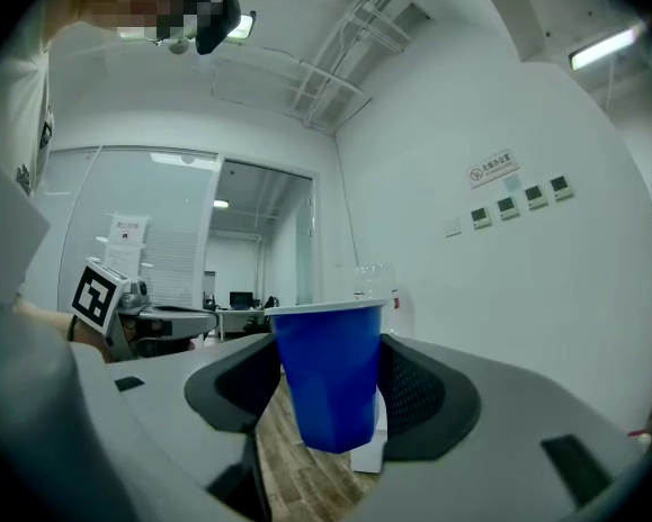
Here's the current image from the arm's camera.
how far between the cup seen at (327,376) and point (450,167)
(in millimetres) Number only.
1103
How far are point (228,305) and point (436,171) from each other? (in millimetres) Number only.
5154
Point (349,235) and point (231,179): distance? (in millimetres) Number only.
3049
